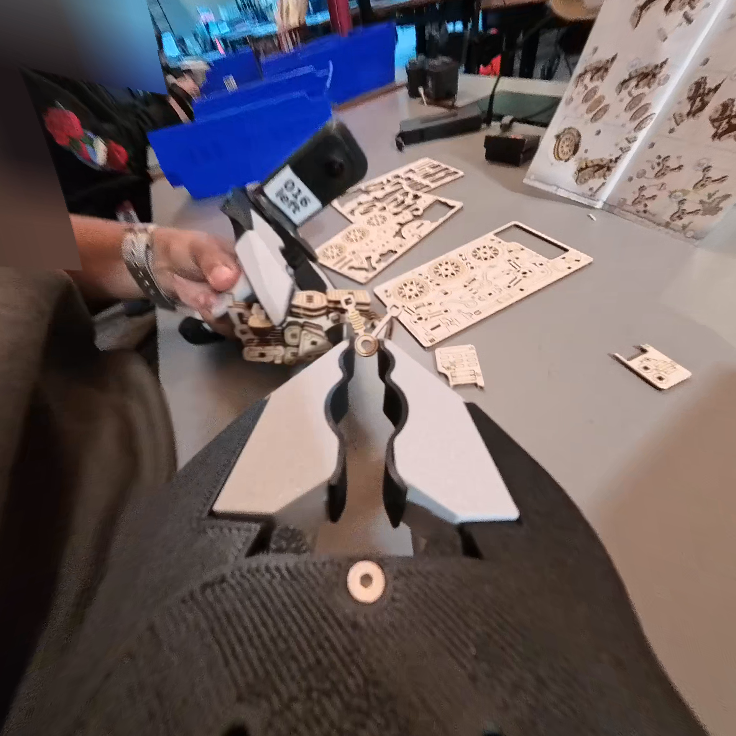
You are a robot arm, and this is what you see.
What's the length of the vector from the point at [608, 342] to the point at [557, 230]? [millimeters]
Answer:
About 144 millimetres.
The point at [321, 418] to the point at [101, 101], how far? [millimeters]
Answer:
About 1131 millimetres.
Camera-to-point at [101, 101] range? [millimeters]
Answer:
About 750 millimetres.
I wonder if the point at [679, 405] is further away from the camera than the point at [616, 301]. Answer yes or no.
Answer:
No.
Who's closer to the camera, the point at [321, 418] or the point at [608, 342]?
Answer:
The point at [321, 418].
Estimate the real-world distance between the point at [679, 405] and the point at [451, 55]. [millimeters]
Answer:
About 2730 millimetres.
